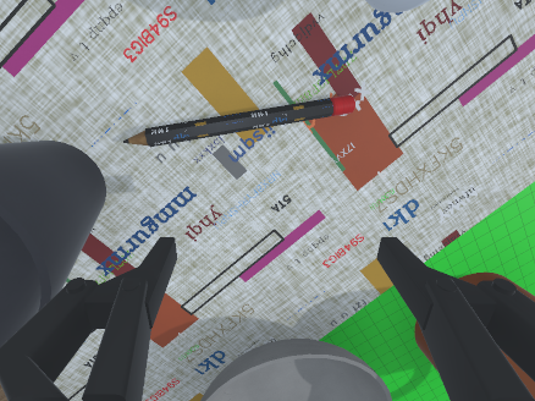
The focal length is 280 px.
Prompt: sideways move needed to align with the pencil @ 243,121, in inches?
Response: I'd say 0.5 inches left.

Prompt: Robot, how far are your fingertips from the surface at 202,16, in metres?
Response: The gap is 0.119 metres.

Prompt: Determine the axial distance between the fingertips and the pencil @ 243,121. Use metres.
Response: Roughly 0.067 metres.

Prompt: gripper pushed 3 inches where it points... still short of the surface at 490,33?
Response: yes

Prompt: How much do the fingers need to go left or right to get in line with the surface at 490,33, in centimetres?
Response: 12.7 centimetres right or so.

